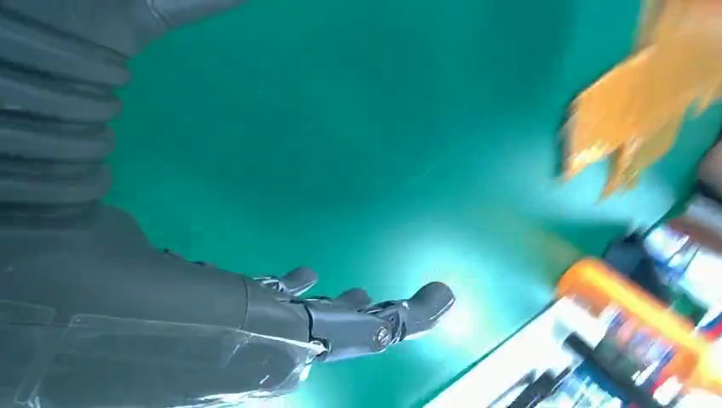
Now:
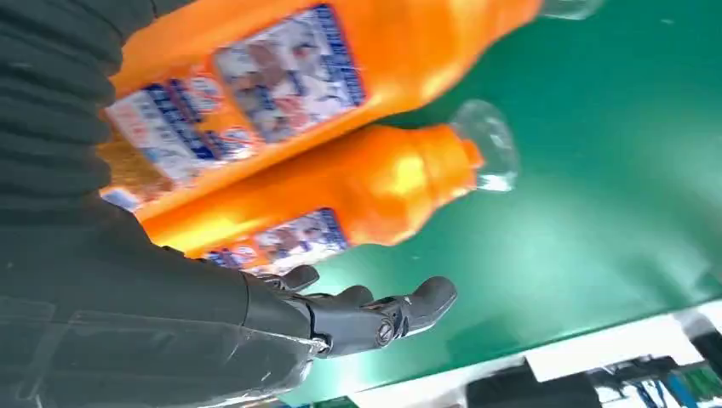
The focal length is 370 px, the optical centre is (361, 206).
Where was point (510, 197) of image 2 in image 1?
hidden
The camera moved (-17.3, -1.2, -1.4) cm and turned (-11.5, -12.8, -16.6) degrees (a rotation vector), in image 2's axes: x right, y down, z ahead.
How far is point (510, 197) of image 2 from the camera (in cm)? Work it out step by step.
Match in image 1: hidden, so can't triangulate
Depth by eye ≈ 32.7 cm
